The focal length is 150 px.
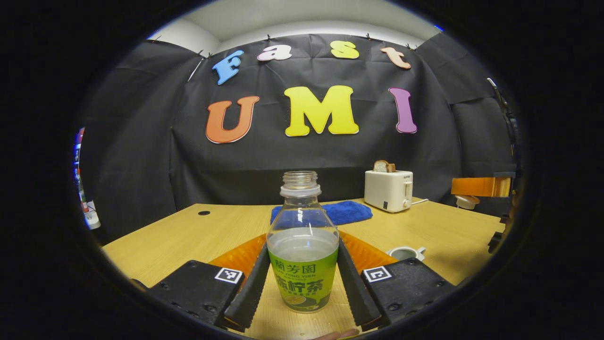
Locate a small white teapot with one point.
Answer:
(406, 253)

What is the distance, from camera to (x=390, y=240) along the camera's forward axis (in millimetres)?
269

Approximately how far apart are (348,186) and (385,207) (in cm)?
20.5

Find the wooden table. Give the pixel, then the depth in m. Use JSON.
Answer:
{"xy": [188, 236], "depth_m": 0.271}

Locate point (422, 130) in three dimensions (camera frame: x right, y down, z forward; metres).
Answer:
(0.636, -0.247, 0.570)

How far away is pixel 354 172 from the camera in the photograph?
2.010ft

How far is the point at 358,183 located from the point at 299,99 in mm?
502

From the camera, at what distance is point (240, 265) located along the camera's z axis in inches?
3.04

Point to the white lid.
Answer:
[467,202]

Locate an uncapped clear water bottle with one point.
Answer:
[302, 278]

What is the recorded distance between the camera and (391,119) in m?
0.584

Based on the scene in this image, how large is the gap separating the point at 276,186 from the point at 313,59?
2.574ft

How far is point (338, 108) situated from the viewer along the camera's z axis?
0.596m

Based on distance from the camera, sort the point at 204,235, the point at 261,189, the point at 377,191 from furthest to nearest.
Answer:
the point at 261,189, the point at 377,191, the point at 204,235

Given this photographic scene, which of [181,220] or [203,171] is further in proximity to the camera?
[203,171]

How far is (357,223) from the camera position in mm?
397

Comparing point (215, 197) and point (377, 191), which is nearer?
point (377, 191)

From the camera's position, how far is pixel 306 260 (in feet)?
0.287

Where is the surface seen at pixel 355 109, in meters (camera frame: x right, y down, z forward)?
(0.247, -0.325, 0.600)

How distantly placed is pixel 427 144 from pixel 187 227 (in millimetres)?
1104

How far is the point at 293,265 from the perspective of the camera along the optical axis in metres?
0.088
